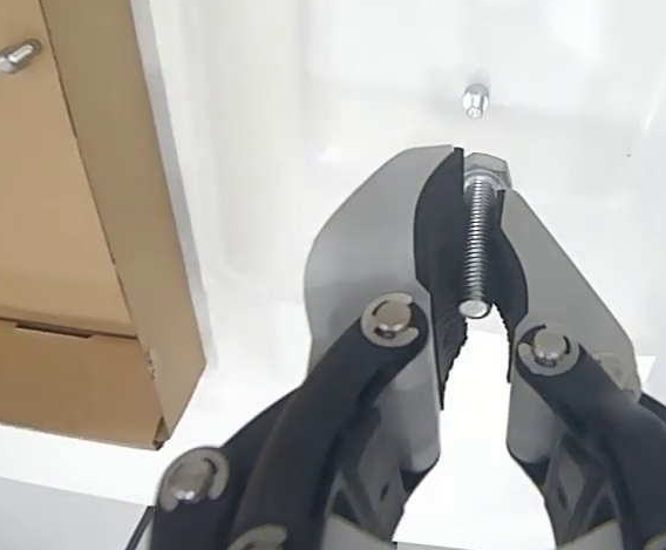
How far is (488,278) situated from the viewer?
0.121 m

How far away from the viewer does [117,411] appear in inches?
16.11

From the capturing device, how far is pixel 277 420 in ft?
0.285

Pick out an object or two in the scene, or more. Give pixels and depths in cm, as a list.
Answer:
- threaded bolt [477,242]: 12.4 cm

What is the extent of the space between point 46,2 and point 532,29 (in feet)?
0.648

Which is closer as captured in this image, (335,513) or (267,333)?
(335,513)

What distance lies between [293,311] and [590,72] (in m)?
0.238

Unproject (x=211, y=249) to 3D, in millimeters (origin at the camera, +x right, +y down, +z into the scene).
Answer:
(-72, -17, 369)

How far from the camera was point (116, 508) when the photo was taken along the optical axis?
224.6cm

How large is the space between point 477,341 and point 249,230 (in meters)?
0.161

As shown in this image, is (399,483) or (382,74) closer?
(399,483)

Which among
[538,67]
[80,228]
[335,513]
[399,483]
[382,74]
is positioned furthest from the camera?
[80,228]

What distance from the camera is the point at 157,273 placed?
34.9 centimetres

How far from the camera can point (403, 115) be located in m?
0.277

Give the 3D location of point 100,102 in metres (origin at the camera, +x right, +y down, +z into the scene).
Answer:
(-0.104, -0.078, 0.272)

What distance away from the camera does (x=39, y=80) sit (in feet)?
1.064

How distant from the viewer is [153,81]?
0.303 m
